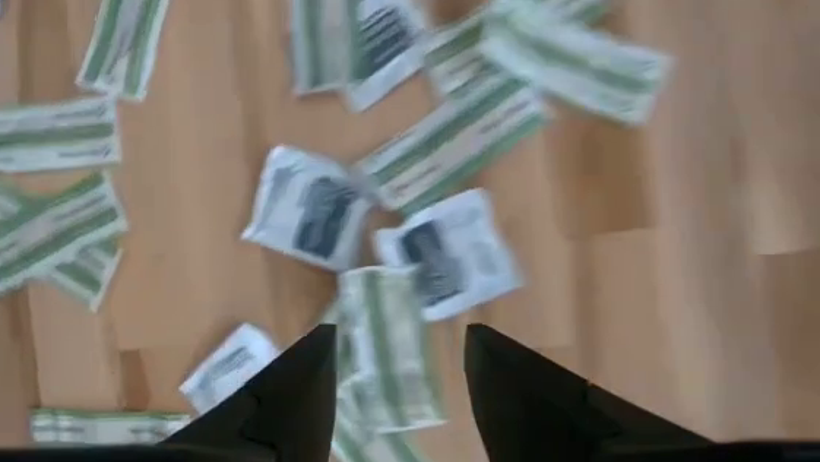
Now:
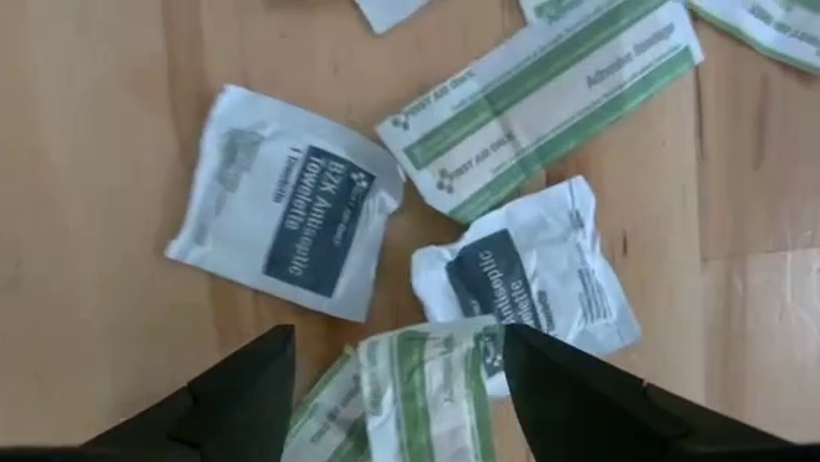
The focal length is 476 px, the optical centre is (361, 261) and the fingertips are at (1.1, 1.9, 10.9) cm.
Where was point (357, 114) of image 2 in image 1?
[345, 157]
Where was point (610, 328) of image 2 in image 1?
[501, 279]
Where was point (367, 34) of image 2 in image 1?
[352, 112]
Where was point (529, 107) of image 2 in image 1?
[447, 148]
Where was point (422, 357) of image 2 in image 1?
[381, 290]
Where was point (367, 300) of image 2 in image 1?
[349, 260]
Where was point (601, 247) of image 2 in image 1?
[493, 229]
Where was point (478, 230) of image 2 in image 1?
[416, 219]
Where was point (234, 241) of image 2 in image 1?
[277, 230]
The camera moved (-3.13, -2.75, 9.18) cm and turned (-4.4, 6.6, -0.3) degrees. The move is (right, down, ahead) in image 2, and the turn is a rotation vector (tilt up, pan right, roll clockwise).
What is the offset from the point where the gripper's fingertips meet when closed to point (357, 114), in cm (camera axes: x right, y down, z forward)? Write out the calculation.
In image 1: (345, 157)
Lens distortion: small
Corrected for the turn = (345, 157) rotated by (4.4, -6.6, 0.3) degrees = (289, 116)
Shift in x = 289 - 357 = -68 px
Pixels from centre = 289 - 361 = -72 px
Depth = (focal length * move right - pixels from centre * move ahead) / shift = (476 * (-3.13) - (-72) * 9.18) / (-68) = (-1489.88 - (-660.96)) / (-68) = -828.92 / (-68) = 12.2 cm
Right of the camera = (x - centre x) * depth / focal length = (357 - 361) * 12.2 / 476 = -0.1 cm
Down from the camera = (y - centre y) * depth / focal length = (114 - 261) * 12.2 / 476 = -3.8 cm
Offset = (right, down, depth) - fingertips = (-0.1, -3.8, 12.2) - (1.1, 1.9, 10.9) = (-1.2, -5.7, 1.3) cm
Would the fingertips close on that exact spot? no
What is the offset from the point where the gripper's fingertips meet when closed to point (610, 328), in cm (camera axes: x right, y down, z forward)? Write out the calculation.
In image 1: (501, 279)
Lens distortion: small
Corrected for the turn = (501, 279) rotated by (4.4, -6.6, 0.3) degrees = (443, 243)
Shift in x = 443 - 610 = -167 px
Pixels from centre = 443 - 361 = 82 px
Depth = (focal length * move right - pixels from centre * move ahead) / shift = (476 * (-3.13) - 82 * 9.18) / (-167) = (-1489.88 - 752.76) / (-167) = -2242.64 / (-167) = 13.4 cm
Right of the camera = (x - centre x) * depth / focal length = (610 - 361) * 13.4 / 476 = 7.0 cm
Down from the camera = (y - centre y) * depth / focal length = (328 - 261) * 13.4 / 476 = 1.9 cm
Offset = (right, down, depth) - fingertips = (7.0, 1.9, 13.4) - (1.1, 1.9, 10.9) = (5.9, 0.0, 2.5) cm
Would the fingertips close on that exact spot? no
